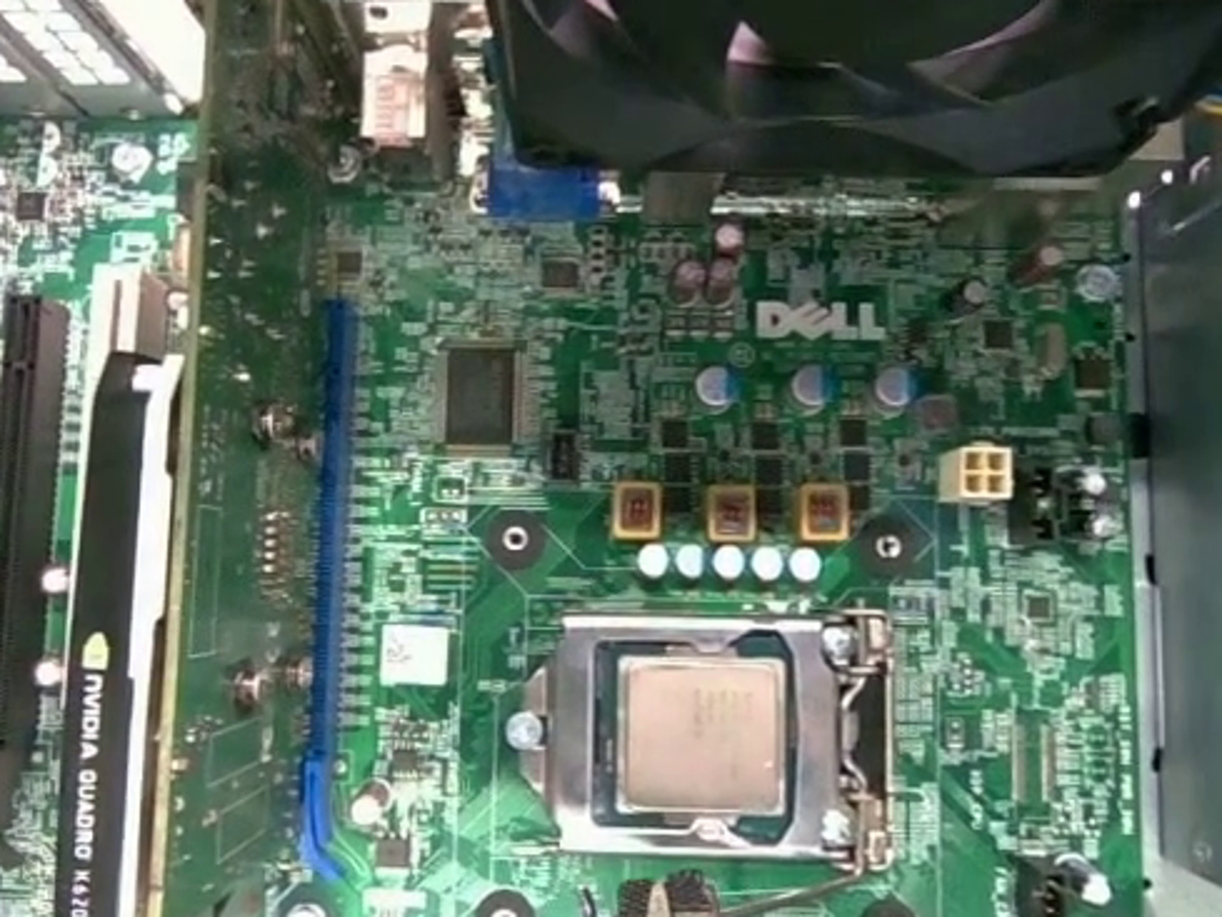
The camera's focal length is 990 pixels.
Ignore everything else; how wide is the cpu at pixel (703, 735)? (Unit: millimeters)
32

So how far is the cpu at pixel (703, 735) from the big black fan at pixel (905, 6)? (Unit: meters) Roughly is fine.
0.13

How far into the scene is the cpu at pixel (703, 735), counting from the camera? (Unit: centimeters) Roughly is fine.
19

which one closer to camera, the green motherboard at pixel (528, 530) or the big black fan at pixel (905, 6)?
big black fan

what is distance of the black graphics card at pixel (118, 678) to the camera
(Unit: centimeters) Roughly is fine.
13

